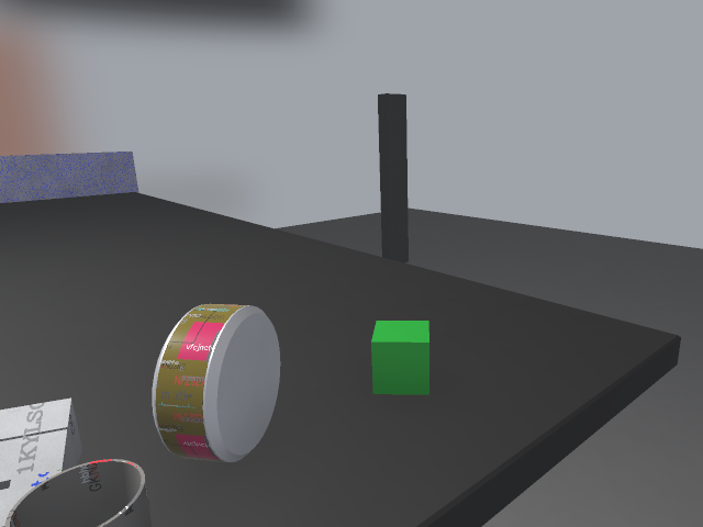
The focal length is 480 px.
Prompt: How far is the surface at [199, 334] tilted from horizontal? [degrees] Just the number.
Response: 30

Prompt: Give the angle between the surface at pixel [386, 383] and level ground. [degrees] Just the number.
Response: 90

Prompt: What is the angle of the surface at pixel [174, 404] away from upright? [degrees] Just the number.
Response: 13

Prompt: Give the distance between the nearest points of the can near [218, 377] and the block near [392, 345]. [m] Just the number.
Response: 0.061

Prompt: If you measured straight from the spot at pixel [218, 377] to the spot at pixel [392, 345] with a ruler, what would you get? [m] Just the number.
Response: 0.126

